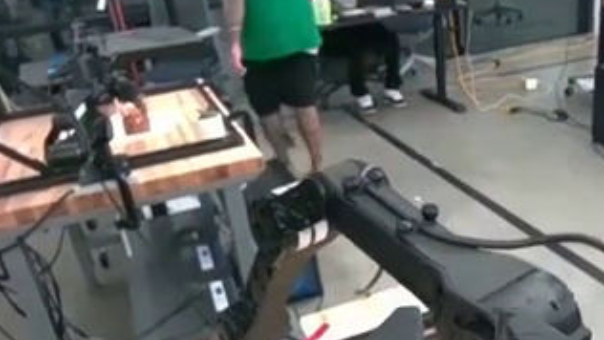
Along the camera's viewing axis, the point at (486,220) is 3.02 meters out.
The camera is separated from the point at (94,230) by 2.99 meters.
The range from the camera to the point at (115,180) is 1.71 meters.
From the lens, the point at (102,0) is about 3.28 meters away.
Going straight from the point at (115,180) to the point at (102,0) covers 1.84 meters.
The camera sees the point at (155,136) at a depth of 2.07 meters.
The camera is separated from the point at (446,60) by 5.07 meters.
